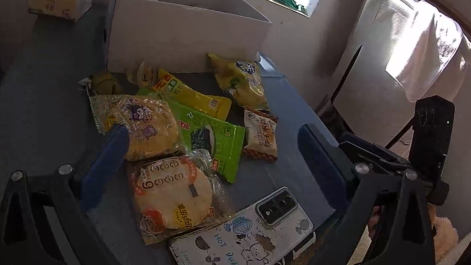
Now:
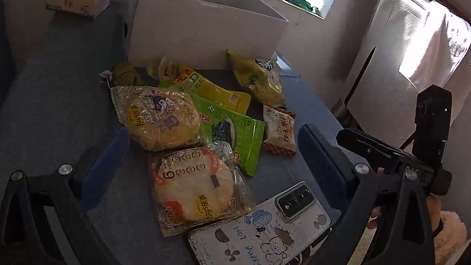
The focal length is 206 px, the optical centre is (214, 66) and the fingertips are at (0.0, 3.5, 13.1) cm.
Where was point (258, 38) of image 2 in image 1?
[240, 40]
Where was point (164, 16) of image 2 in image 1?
[142, 22]
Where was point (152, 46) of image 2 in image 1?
[132, 50]
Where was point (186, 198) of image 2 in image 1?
[166, 207]
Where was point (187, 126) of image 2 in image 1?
[164, 135]
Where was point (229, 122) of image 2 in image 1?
[209, 128]
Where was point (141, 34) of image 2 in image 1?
[120, 39]
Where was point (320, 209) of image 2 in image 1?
[302, 214]
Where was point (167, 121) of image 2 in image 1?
[145, 130]
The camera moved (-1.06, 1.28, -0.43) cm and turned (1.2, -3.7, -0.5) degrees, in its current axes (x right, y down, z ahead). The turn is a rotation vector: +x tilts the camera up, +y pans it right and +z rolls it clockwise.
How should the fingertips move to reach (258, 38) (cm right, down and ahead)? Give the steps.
Same point in image 1: (240, 40)
Lens distortion: small
Without the rotation = (240, 40) rotated by (-1.2, 3.7, 0.5) degrees = (254, 44)
Disparity in y = 44 - 38 = 6 px, too small to triangulate
Depth by eye: about 36.4 cm
Right of the camera: about 7.9 cm
Down from the camera: about -5.1 cm
Offset = (right, down, depth) - fingertips = (7.9, -5.1, 36.4) - (0.0, 3.5, 13.1) = (7.9, -8.6, 23.3) cm
Between the fingers? no
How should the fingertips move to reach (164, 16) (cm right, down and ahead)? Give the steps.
Same point in image 1: (142, 22)
Lens distortion: too large to triangulate
Depth by eye: about 26.3 cm
Right of the camera: about -6.7 cm
Down from the camera: about -6.6 cm
Offset = (right, down, depth) - fingertips = (-6.7, -6.6, 26.3) - (0.0, 3.5, 13.1) = (-6.7, -10.1, 13.2) cm
Between the fingers? no
